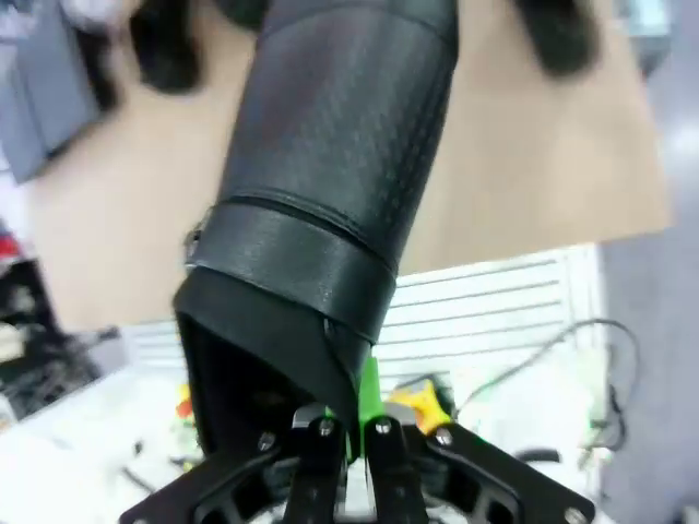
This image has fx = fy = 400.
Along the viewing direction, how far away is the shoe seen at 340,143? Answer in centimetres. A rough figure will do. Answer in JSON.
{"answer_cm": 11}
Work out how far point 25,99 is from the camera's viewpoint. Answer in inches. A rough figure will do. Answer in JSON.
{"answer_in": 21}
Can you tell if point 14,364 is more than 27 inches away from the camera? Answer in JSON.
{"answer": true}
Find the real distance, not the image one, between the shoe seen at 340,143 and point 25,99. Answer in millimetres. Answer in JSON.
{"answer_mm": 797}
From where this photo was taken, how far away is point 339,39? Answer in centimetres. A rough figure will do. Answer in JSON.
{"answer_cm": 11}
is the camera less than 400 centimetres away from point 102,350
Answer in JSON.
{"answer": true}
